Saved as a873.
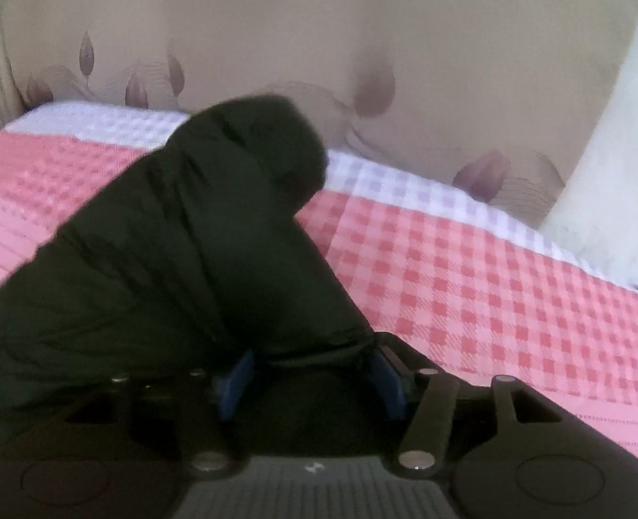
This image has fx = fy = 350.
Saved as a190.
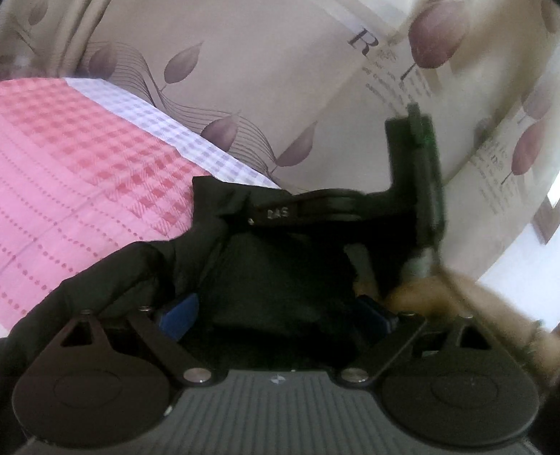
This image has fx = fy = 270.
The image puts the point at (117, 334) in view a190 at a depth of 7.7 centimetres.
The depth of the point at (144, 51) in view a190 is 37.2 centimetres.
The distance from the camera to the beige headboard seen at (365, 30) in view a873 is 29.4 centimetres.
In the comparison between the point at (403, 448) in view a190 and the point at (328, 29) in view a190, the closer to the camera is the point at (403, 448) in view a190.
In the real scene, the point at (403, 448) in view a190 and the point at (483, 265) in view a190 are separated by 62.8 centimetres, point to point.
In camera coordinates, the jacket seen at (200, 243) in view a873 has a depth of 14.1 centimetres.
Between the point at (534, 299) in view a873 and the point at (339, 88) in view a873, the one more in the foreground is the point at (534, 299) in view a873.
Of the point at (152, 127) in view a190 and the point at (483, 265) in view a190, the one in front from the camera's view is the point at (152, 127) in view a190.
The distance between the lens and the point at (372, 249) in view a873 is 30.2 centimetres.
